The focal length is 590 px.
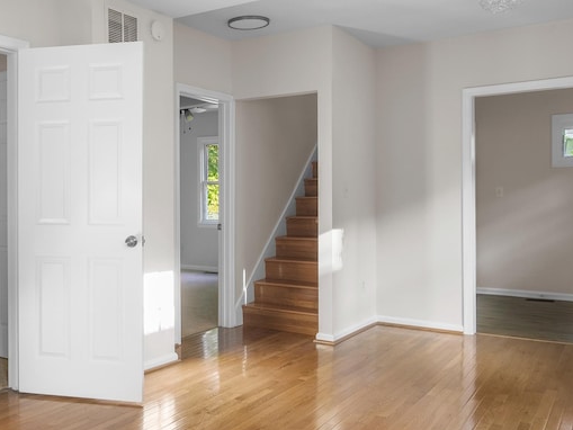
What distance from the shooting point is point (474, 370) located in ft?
13.5

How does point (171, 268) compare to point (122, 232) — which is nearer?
point (122, 232)

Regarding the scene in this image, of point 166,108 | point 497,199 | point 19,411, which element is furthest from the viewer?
point 497,199

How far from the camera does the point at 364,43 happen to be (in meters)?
5.38

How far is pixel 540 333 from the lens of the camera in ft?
17.2

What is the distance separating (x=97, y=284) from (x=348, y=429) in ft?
5.33

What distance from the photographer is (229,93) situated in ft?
17.5

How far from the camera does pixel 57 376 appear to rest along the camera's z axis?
3441 mm

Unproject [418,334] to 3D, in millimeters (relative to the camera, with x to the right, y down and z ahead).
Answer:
(1154, 1053, 5232)

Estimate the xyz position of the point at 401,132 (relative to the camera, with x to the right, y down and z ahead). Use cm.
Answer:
(106, -77, 552)

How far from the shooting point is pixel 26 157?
347 cm

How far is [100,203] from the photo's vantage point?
11.1 ft

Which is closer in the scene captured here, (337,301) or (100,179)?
(100,179)

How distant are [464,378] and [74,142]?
9.49ft

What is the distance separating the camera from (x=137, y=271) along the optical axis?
3356mm

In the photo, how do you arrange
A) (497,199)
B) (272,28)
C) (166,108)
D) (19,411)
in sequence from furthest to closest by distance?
(497,199) > (272,28) > (166,108) > (19,411)

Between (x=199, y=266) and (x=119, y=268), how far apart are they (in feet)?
21.3

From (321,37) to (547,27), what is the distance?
1.83m

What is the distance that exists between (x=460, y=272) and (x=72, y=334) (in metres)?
3.35

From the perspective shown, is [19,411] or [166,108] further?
[166,108]

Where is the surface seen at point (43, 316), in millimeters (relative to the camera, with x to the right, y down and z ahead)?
(-1457, 611, 3469)

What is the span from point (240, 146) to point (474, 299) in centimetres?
249

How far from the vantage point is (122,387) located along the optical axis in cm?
334
